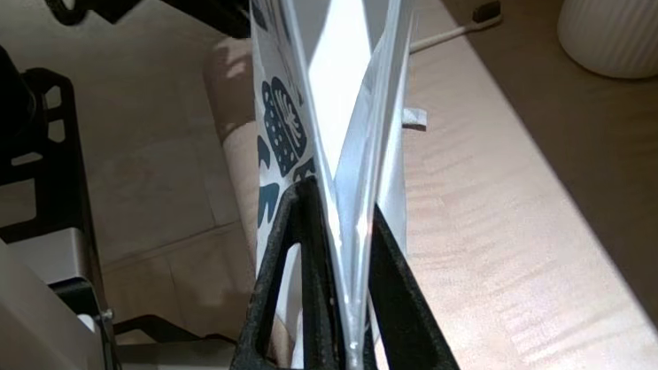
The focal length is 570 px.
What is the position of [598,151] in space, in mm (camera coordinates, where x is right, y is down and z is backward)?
(183, -22, -409)

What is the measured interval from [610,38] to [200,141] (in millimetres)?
1090

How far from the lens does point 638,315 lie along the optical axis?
1.124 feet

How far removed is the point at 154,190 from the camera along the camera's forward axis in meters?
1.311

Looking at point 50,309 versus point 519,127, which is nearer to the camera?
point 50,309

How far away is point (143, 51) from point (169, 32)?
0.315ft

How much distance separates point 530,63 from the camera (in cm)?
45.7

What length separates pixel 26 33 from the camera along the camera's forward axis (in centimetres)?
168.2

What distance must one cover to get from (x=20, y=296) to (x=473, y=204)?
28.8 cm

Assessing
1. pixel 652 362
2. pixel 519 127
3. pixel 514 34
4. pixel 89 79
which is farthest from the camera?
pixel 89 79

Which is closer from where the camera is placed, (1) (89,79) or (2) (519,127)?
(2) (519,127)

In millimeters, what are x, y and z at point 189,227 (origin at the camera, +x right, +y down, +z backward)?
(-312, 94, -1246)

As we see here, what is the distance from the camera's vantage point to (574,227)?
1.234ft

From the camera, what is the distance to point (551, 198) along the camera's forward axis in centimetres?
38.9

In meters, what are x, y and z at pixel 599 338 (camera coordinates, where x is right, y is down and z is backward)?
(0.154, 0.088, -0.335)

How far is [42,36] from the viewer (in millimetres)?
1663

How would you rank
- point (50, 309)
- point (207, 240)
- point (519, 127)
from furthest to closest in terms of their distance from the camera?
point (207, 240) → point (519, 127) → point (50, 309)

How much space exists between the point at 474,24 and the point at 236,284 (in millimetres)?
825

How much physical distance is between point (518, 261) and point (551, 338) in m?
0.051

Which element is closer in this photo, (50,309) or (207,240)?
(50,309)

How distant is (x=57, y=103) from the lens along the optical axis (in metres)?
0.610

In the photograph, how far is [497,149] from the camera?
0.413 m

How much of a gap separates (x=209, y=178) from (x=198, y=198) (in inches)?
2.32
